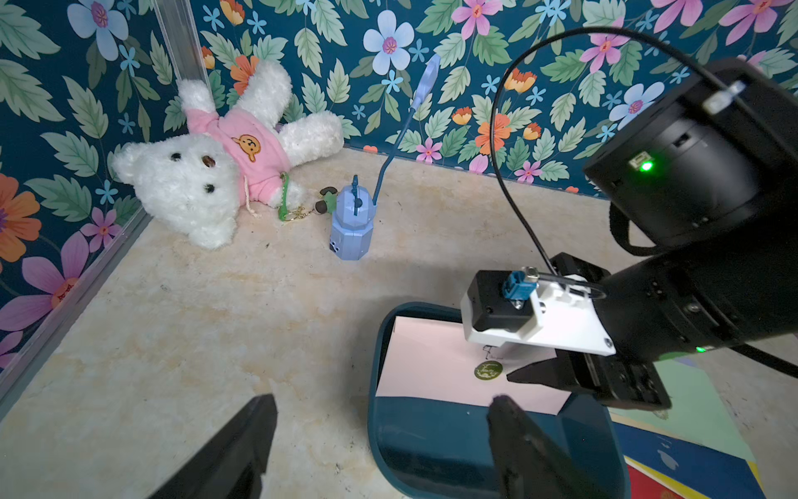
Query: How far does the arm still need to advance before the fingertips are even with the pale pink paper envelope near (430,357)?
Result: about 13.6 cm
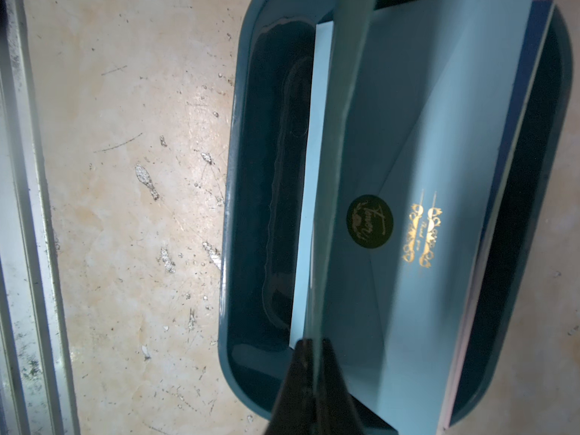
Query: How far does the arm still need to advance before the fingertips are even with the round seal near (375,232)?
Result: about 5.8 cm
